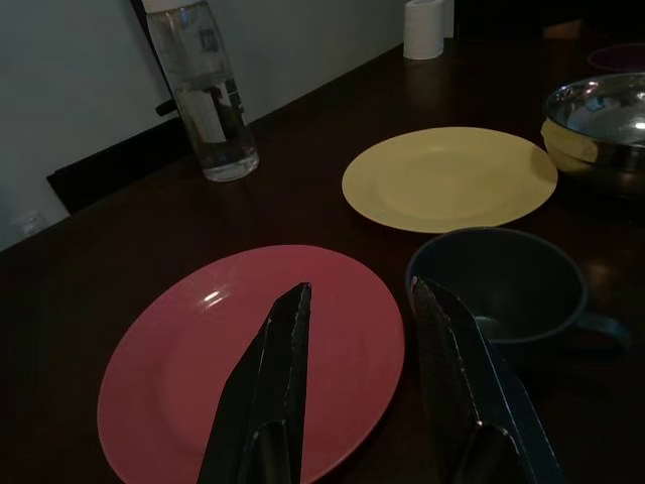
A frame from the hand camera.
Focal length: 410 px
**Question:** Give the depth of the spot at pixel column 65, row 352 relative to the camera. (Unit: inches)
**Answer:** 12.3 in

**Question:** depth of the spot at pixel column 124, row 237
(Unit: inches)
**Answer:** 17.2 in

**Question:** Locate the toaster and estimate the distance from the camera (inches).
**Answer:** Toaster not found

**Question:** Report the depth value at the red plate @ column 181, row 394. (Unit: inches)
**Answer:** 10.3 in

